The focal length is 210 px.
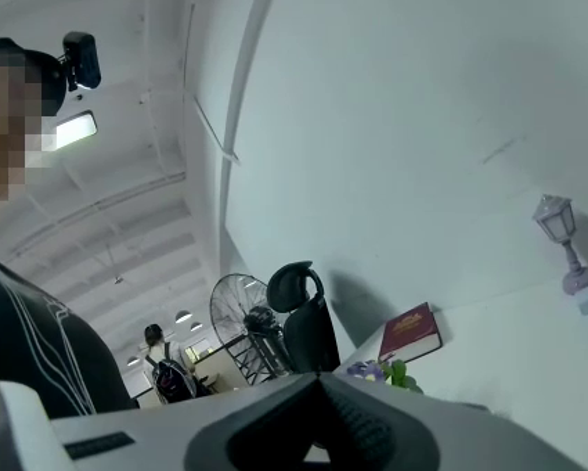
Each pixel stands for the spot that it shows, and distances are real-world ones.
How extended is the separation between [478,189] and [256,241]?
4.605ft

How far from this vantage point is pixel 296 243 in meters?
1.083

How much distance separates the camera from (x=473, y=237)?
38.5cm

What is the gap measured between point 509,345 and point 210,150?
6.263ft

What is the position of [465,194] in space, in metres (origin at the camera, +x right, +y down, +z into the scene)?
(0.380, -0.104, 0.379)

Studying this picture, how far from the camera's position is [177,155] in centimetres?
258.5

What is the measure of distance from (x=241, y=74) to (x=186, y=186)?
2.566 m

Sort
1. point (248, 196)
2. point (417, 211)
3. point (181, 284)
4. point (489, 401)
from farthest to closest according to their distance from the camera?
point (181, 284) → point (248, 196) → point (417, 211) → point (489, 401)

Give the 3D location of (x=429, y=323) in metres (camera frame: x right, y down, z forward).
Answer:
(0.316, 0.203, 0.400)

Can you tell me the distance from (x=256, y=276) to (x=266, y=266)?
1.154 ft

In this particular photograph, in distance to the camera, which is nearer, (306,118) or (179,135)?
(306,118)

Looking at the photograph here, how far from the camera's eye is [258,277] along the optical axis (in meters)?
1.889

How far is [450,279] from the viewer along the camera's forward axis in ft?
1.509

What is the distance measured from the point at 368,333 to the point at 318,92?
3.171 ft

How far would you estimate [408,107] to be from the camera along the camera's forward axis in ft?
1.401

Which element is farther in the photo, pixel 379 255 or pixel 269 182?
pixel 269 182

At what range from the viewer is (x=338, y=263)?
85.4cm

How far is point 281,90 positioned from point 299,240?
2.205 feet

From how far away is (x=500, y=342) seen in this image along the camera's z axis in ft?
0.766

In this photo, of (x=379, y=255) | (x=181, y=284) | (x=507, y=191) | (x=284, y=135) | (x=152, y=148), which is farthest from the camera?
(x=181, y=284)

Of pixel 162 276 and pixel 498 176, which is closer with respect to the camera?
pixel 498 176

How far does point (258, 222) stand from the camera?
4.625ft

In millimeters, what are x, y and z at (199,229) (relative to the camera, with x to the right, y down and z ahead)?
(-1555, -123, 3393)
